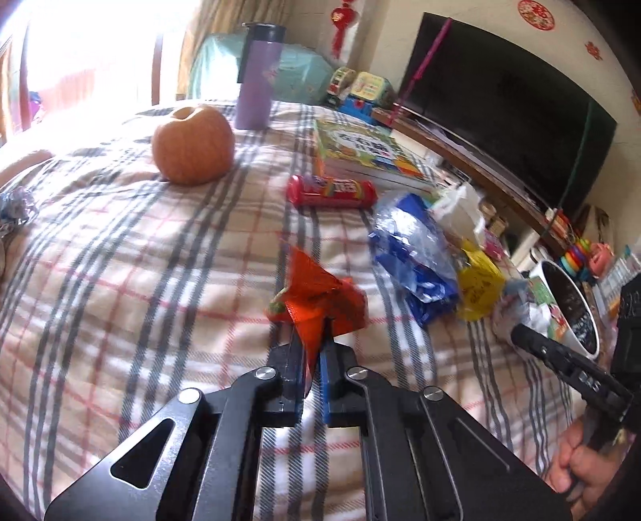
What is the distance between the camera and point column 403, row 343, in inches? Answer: 6 inches
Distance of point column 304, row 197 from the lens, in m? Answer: 0.23 meters
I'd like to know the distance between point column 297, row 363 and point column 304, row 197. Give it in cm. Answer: 17 centimeters
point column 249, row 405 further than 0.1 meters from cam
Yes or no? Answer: no
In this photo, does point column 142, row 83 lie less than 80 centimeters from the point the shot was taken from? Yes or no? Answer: no
